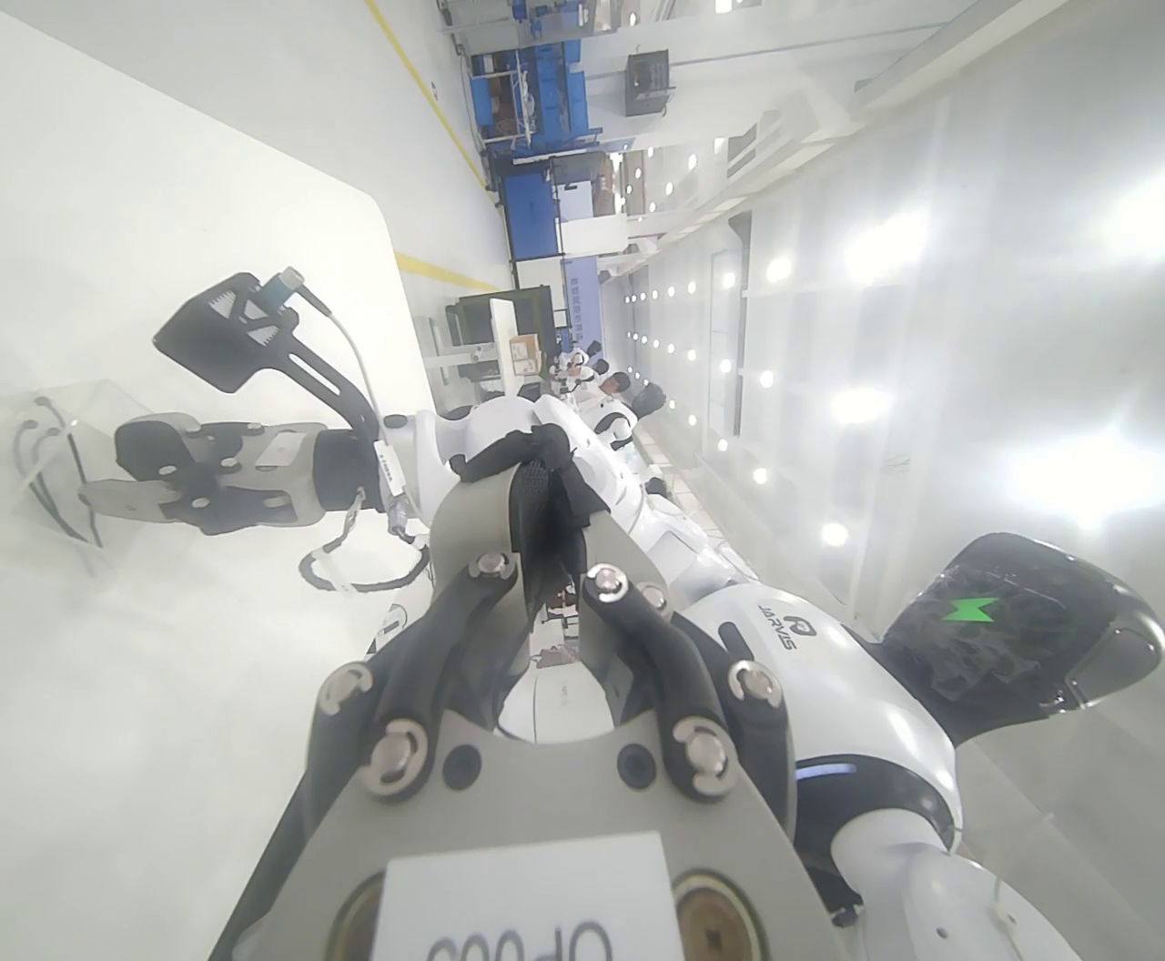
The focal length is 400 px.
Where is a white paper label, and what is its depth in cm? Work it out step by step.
Location: (596, 899)
Opposite edges: (382, 896), (672, 896)
Size in pixels = 672 - 382 = 290 px
Real size ~ 3.4 cm
Distance = focal length * real size / size in pixels = 400 * 3.4 / 290 = 4.7 cm
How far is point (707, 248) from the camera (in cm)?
624.3
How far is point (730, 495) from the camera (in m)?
6.251
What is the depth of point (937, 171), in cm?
364.6
